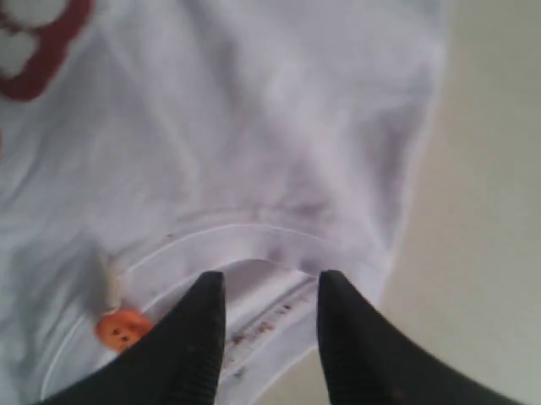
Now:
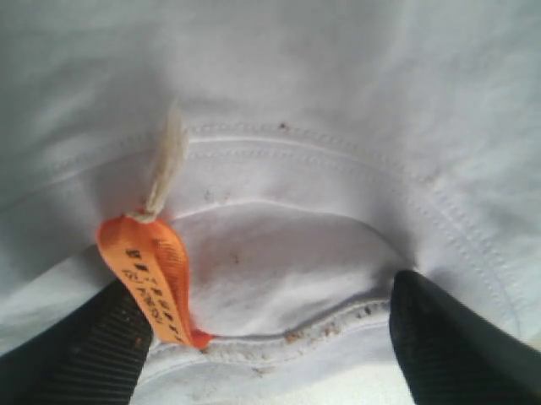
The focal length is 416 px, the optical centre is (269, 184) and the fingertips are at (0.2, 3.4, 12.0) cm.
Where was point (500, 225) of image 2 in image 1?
[309, 215]
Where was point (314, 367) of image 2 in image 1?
[275, 358]
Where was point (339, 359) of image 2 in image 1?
[289, 347]
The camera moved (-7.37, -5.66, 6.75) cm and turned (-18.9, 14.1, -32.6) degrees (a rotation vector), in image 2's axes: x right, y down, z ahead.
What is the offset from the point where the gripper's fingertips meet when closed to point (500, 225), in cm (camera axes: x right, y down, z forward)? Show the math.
Same point in image 1: (309, 215)
Lens distortion: small
Without the rotation = (309, 215) rotated by (18.9, -14.1, 32.6) degrees = (226, 70)
Parallax in x = 226 - 500 = -274 px
Pixels from centre = 226 - 269 = -43 px
Depth = (focal length × move right - pixels from centre × move ahead) / parallax = (416 × (-7.37) - (-43) × 6.75) / (-274) = (-3065.92 - (-290.25)) / (-274) = -2775.67 / (-274) = 10.1 cm
Right of the camera = (x - centre x) × depth / focal length = (500 - 269) × 10.1 / 416 = 5.6 cm
Down from the camera = (y - centre y) × depth / focal length = (225 - 184) × 10.1 / 416 = 1.0 cm
Offset = (right, down, depth) - fingertips = (5.6, 1.0, 10.1) - (0.2, 3.4, 12.0) = (5.4, -2.4, -1.9) cm
If I closed now, would that point be between the fingertips? no
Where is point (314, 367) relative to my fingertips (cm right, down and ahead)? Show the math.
Same point in image 1: (275, 358)
Lens distortion: small
Without the rotation = (275, 358) rotated by (18.9, -14.1, 32.6) degrees = (123, 171)
Parallax in y = 171 - 367 = -196 px
Pixels from centre = 171 - 184 = -13 px
Depth = (focal length × move down - pixels from centre × move ahead) / parallax = (416 × (-5.66) - (-13) × 6.75) / (-196) = (-2354.56 - (-87.75)) / (-196) = -2266.81 / (-196) = 11.6 cm
Right of the camera = (x - centre x) × depth / focal length = (314 - 269) × 11.6 / 416 = 1.3 cm
Down from the camera = (y - centre y) × depth / focal length = (367 - 184) × 11.6 / 416 = 5.1 cm
Offset = (right, down, depth) - fingertips = (1.3, 5.1, 11.6) - (0.2, 3.4, 12.0) = (1.1, 1.7, -0.4) cm
If I closed now, would that point be between the fingertips? maybe
